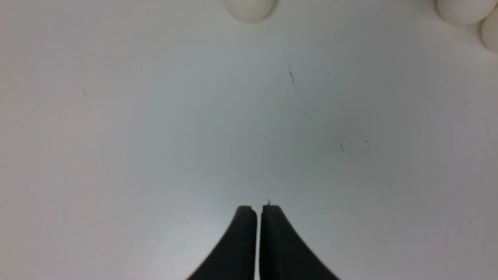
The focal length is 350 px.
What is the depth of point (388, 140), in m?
0.275
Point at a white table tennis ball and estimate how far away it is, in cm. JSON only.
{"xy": [249, 14], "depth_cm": 27.4}
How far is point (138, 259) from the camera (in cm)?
27.3
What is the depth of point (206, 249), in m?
0.272
